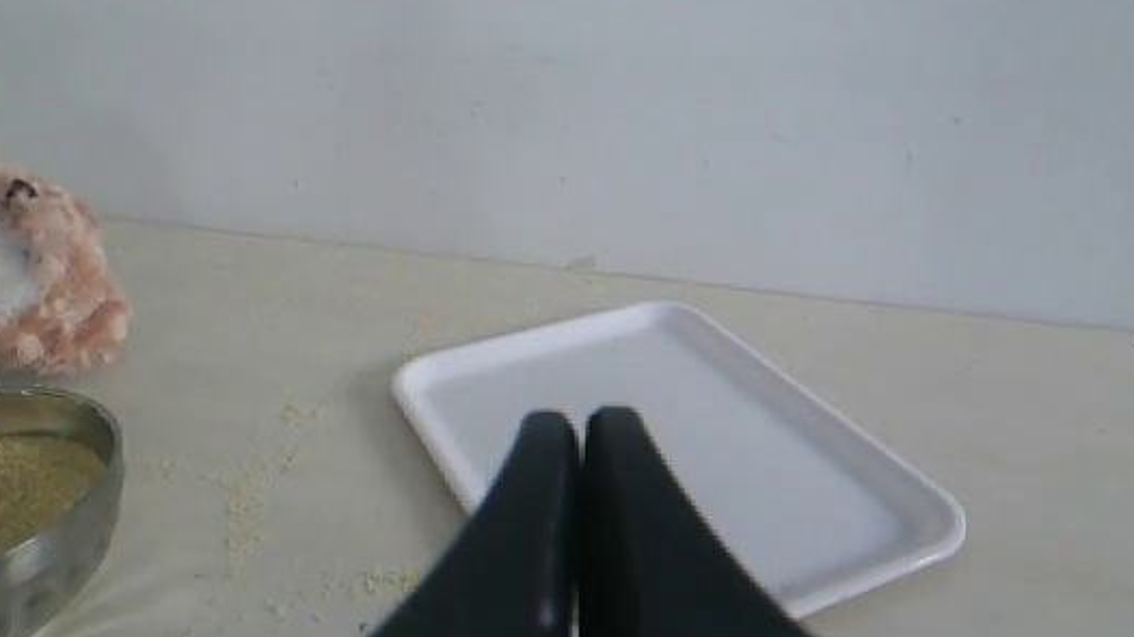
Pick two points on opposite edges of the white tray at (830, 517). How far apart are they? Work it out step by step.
Real span ≈ 29.5 cm
Edge pixels: (421, 358), (963, 534)
Span in pixels = √((963 - 421)² + (534 - 358)²) = 570 px
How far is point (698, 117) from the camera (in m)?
0.665
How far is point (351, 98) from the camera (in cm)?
72.9
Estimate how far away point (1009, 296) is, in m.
0.656
